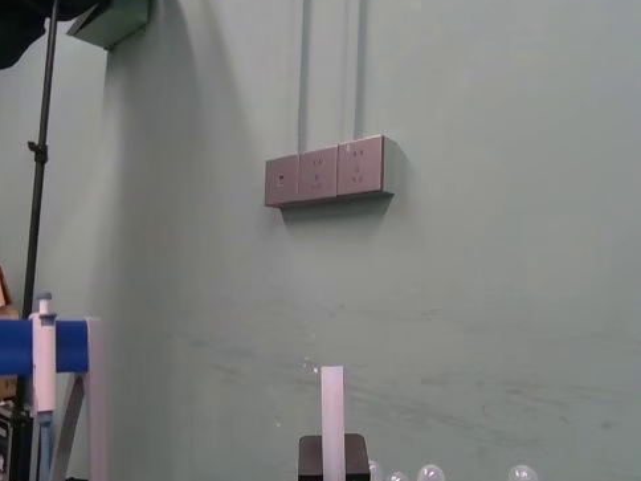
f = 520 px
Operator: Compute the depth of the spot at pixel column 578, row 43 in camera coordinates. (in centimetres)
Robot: 67.3 cm
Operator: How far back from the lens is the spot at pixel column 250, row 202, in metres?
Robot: 1.071 m
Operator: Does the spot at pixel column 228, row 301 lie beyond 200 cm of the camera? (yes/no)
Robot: no
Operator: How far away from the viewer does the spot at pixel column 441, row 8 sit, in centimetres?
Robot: 81.8 cm
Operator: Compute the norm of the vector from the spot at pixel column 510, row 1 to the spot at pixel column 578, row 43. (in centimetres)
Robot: 12.2 cm
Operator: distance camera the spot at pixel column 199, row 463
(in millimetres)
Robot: 1083 mm
